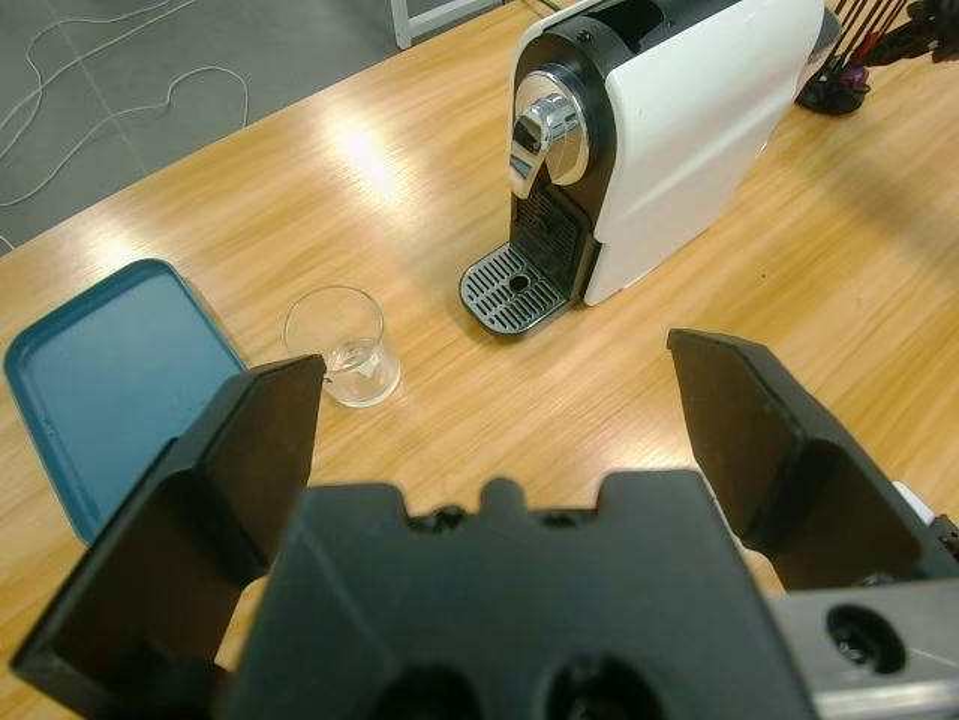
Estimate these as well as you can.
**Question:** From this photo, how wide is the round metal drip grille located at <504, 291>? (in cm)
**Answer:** 8.2 centimetres

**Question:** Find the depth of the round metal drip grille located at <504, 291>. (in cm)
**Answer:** 40.1 centimetres

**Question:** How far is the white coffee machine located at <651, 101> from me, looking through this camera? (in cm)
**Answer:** 24.2 centimetres

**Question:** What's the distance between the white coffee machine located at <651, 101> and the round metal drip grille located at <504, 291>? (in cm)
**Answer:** 18.9 centimetres

